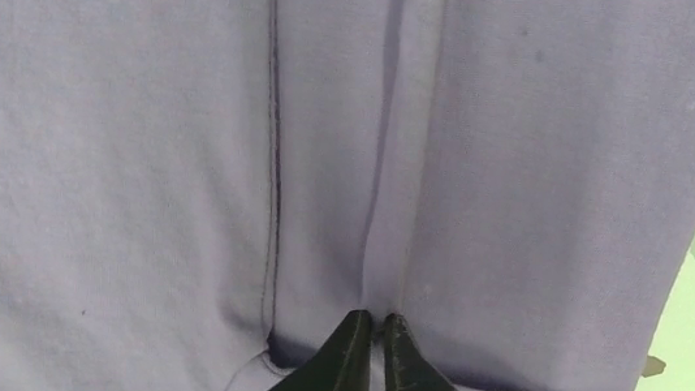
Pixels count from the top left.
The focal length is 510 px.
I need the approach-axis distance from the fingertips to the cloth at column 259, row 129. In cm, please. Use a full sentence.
The gripper's remaining advance to be level with the cloth is 3.3 cm.
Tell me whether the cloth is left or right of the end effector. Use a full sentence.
In this image, the cloth sits on the gripper's left.
